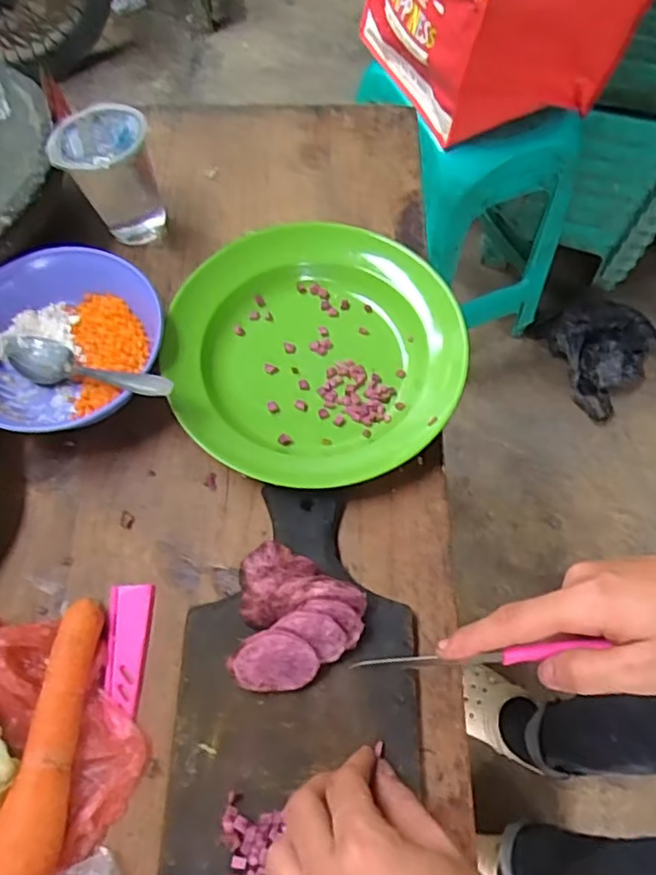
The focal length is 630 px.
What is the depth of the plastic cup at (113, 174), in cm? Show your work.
Edges: (122, 104), (122, 244)
True size across the line of sight ≈ 11.1 cm
Size in pixels = 244 - 104 = 140 px
Distance from the camera = focal length × true size / size in pixels = 630 × 11.1 / 140 = 50.0 cm
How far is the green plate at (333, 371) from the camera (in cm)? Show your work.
Edges: (160, 356), (469, 356)
True size across the line of sight ≈ 22.5 cm
Size in pixels = 469 - 160 = 309 px
Distance from the camera = focal length × true size / size in pixels = 630 × 22.5 / 309 = 45.9 cm
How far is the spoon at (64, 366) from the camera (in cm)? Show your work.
Edges: (3, 352), (171, 393)
True size across the line of sight ≈ 12.2 cm
Size in pixels = √((171 - 3)² + (393 - 352)²) = 173 px
Distance from the camera = focal length × true size / size in pixels = 630 × 12.2 / 173 = 44.4 cm
